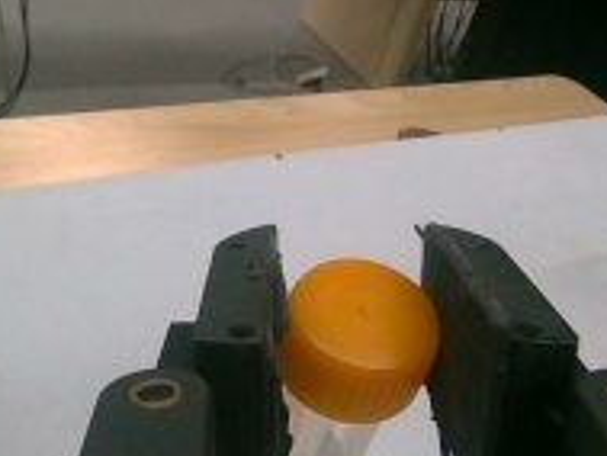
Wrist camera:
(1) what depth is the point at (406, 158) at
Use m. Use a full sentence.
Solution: The depth of the point at (406, 158) is 0.484 m.
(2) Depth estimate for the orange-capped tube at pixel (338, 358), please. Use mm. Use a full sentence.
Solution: The orange-capped tube at pixel (338, 358) sits 94 mm from the camera.
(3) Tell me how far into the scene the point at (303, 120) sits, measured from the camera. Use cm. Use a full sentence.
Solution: From where the picture was taken, the point at (303, 120) is about 53.6 cm away.
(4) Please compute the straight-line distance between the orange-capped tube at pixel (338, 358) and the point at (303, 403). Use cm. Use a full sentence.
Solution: A straight line from the orange-capped tube at pixel (338, 358) to the point at (303, 403) would be 1.0 cm long.
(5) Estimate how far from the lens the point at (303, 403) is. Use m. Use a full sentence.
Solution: Seen from the camera, the point at (303, 403) lies at a depth of 0.099 m.
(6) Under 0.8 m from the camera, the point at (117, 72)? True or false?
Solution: false
